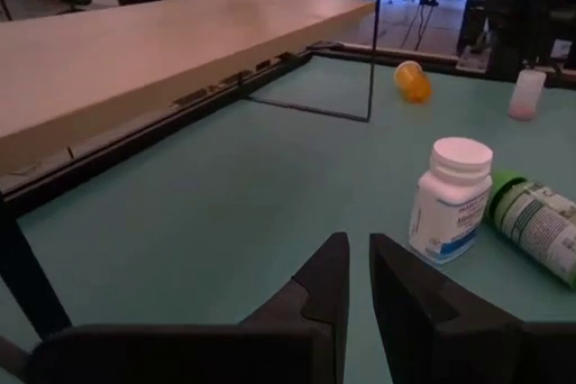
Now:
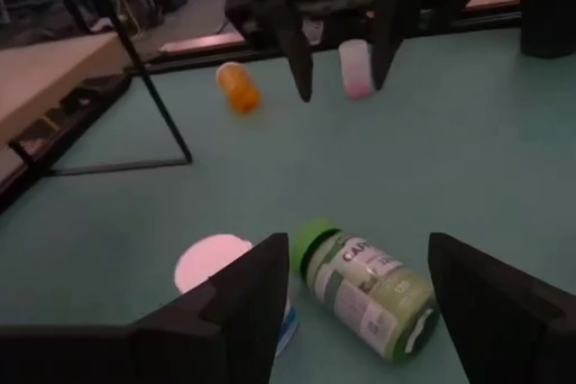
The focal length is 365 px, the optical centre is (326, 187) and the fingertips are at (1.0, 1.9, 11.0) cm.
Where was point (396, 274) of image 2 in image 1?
out of view
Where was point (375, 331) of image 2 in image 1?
[569, 246]
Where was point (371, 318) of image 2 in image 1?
[568, 235]
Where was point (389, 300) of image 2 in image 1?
out of view
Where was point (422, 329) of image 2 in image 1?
out of view
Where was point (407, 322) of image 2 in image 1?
out of view
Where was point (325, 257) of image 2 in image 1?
[524, 190]
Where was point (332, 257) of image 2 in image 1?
[531, 192]
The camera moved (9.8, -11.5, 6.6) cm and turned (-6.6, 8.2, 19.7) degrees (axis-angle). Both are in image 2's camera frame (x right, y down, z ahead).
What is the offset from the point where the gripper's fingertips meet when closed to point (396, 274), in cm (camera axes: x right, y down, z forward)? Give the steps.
Match in image 1: out of view, so can't triangulate
Depth by eye: about 20.1 cm
Right of the camera = (x - centre x) * depth / focal length = (396 - 326) * 20.1 / 365 = 3.9 cm
Down from the camera = (y - centre y) * depth / focal length = (274 - 187) * 20.1 / 365 = 4.8 cm
Offset = (right, down, depth) - fingertips = (3.9, 4.8, 20.1) - (1.0, 1.9, 11.0) = (2.9, 2.9, 9.1) cm
Between the fingers? no
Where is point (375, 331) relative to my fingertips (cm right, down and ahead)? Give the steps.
Match in image 1: (569, 246)
Lens distortion: small
Without the rotation = (569, 246) rotated by (6.6, -8.2, -19.7) degrees = (499, 131)
Shift in y = 131 - 331 = -200 px
Pixels from centre = 131 - 187 = -56 px
Depth = (focal length * move down - pixels from centre * move ahead) / shift = (365 * (-11.5) - (-56) * 6.6) / (-200) = (-4197.5 - (-369.6)) / (-200) = -3827.9 / (-200) = 19.1 cm
Right of the camera = (x - centre x) * depth / focal length = (375 - 326) * 19.1 / 365 = 2.6 cm
Down from the camera = (y - centre y) * depth / focal length = (331 - 187) * 19.1 / 365 = 7.5 cm
Offset = (right, down, depth) - fingertips = (2.6, 7.5, 19.1) - (1.0, 1.9, 11.0) = (1.6, 5.6, 8.1) cm
Between the fingers? no
